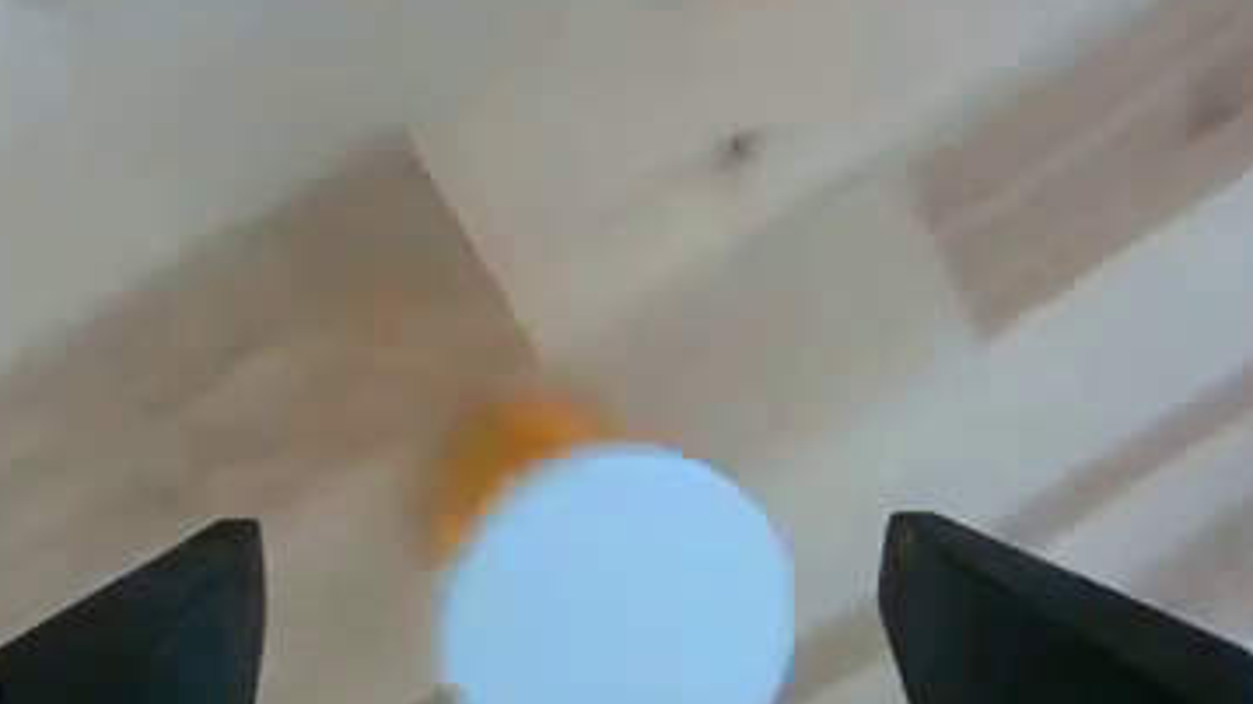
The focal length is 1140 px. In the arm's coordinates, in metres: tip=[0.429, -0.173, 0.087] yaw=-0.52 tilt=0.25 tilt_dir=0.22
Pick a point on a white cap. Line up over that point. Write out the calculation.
White cap: at (617, 590)
Going straight down, the gripper lands at: (521, 503)
Error right in the image ≈ 0.012 m
Error up in the image ≈ -0.011 m
Image right, in the arm's axes = (cos(yaw), sin(yaw)) = (cos(-0.52), sin(-0.52)) = (0.868, -0.497)
Image up, in the arm's axes = (-sin(yaw), cos(yaw)) = (0.497, 0.868)
Move = error right * image right + error up * image up = 0.012 * (0.868, -0.497) + (-0.011) * (0.497, 0.868) = (0.005, -0.016) m
New position = tip + move = (0.429, -0.173) + (0.005, -0.016) = (0.434, -0.189) m
Distance to move = sqrt(0.005^2 + (-0.016)^2) = 0.017 m
Lined up before the move (within 0.02 m)? 0.017 < 0.02, so yes
